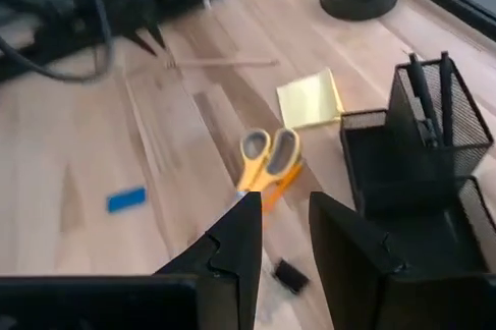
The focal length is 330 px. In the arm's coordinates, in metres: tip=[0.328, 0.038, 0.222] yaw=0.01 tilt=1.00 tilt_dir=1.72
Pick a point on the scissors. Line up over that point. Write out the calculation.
Scissors: at (271, 157)
Going straight down, the gripper lands at: (325, 317)
Gap right in the picture: about -0.043 m
Gap up in the picture: about 0.169 m
Picture right, in the arm's axes = (cos(yaw), sin(yaw)) = (cos(0.01), sin(0.01)) = (1.000, 0.010)
Picture up, in the arm's axes = (-sin(yaw), cos(yaw)) = (-0.010, 1.000)
Move = gap right * picture right + gap up * picture up = -0.043 * (1.000, 0.010) + 0.169 * (-0.010, 1.000) = (-0.045, 0.169) m
New position = tip + move = (0.328, 0.038) + (-0.045, 0.169) = (0.283, 0.207) m
Distance to move = sqrt((-0.045)^2 + 0.169^2) = 0.175 m
Lined up already (within 0.02 m)? 0.175 >= 0.02, so no
